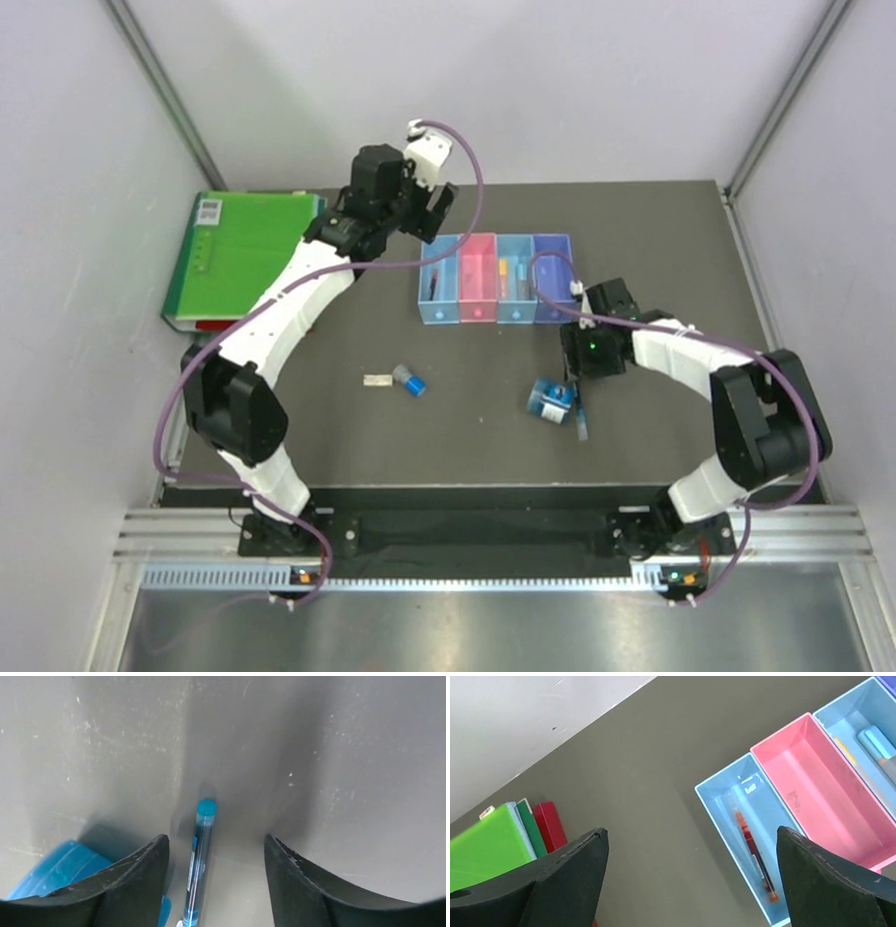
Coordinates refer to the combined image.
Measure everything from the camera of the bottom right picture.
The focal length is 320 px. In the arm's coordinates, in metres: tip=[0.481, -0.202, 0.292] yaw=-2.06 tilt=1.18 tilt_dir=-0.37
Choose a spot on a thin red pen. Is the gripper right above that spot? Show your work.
Thin red pen: at (754, 851)
Where the gripper would land: (754, 869)
Error right in the picture ≈ 0.002 m
Error up in the picture ≈ 0.022 m
Picture right, in the arm's axes = (cos(yaw), sin(yaw)) = (cos(-2.06), sin(-2.06)) = (-0.470, -0.883)
Picture up, in the arm's axes = (-sin(yaw), cos(yaw)) = (0.883, -0.470)
Move = error right · picture right + error up · picture up = 0.002 · (-0.470, -0.883) + 0.022 · (0.883, -0.470) = (0.018, -0.012) m
New position = tip + move = (0.481, -0.202) + (0.018, -0.012) = (0.499, -0.214) m
Distance to move = √(0.018² + (-0.012)²) = 0.022 m
Lined up (within 0.02 m)? 0.022 ≥ 0.02, so no
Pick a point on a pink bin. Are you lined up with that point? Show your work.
Pink bin: at (824, 794)
Where the gripper would land: (754, 869)
Error right in the picture ≈ 0.088 m
Error up in the picture ≈ 0.086 m
Picture right, in the arm's axes = (cos(yaw), sin(yaw)) = (cos(-2.06), sin(-2.06)) = (-0.470, -0.883)
Picture up, in the arm's axes = (-sin(yaw), cos(yaw)) = (0.883, -0.470)
Move = error right · picture right + error up · picture up = 0.088 · (-0.470, -0.883) + 0.086 · (0.883, -0.470) = (0.035, -0.118) m
New position = tip + move = (0.481, -0.202) + (0.035, -0.118) = (0.516, -0.320) m
Distance to move = √(0.035² + (-0.118)²) = 0.123 m
Lined up (within 0.02 m)? 0.123 ≥ 0.02, so no
